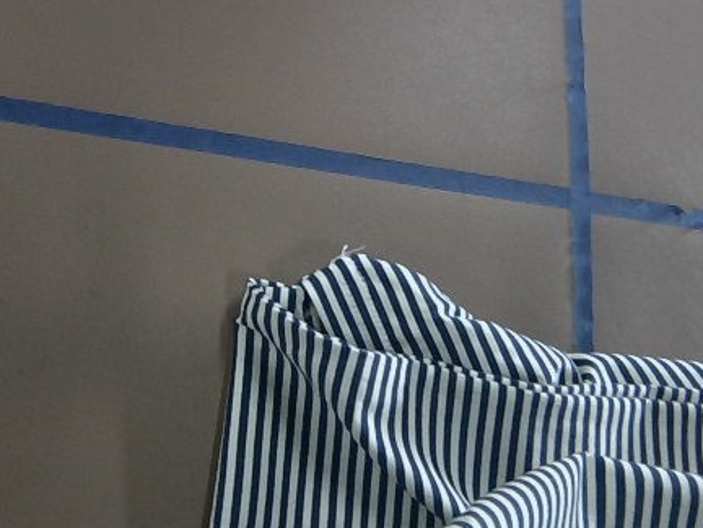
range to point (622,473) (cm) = 28.7
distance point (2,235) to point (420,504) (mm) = 183
